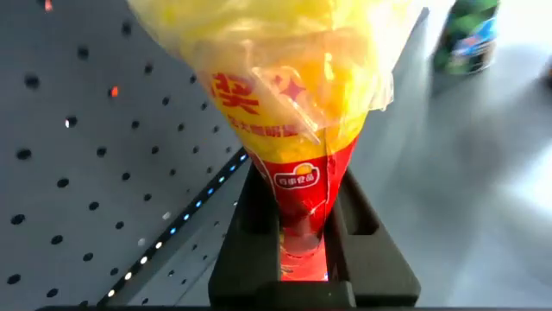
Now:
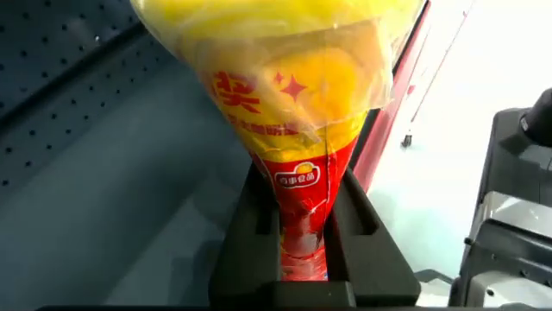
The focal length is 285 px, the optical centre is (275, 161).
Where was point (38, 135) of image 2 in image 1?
[196, 248]
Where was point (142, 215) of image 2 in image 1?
out of view
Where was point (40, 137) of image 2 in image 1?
[198, 250]
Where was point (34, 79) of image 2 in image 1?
[201, 183]
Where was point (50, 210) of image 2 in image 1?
out of view
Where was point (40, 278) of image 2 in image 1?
out of view
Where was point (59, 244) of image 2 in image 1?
out of view
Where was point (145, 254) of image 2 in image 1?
out of view
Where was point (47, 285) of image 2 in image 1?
out of view
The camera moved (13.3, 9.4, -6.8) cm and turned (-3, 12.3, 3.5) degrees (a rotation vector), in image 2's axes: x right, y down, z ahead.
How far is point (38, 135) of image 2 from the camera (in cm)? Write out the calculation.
Match in image 1: (196, 248)
Lens distortion: small
Without the rotation = (196, 248) rotated by (3, -12.3, -3.5) degrees = (132, 246)
Parallax in y = 246 - 135 = 111 px
Pixels from centre = 246 - 161 = 85 px
Depth = (focal length · move down - pixels from centre · move ahead) / parallax = (285 · 9.4 - 85 · (-6.8)) / 111 = (2679 - (-578)) / 111 = 3257 / 111 = 29.3 cm
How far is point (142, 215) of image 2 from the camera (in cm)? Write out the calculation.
Match in image 1: out of view, so can't triangulate
Estimated depth ≈ 27.1 cm
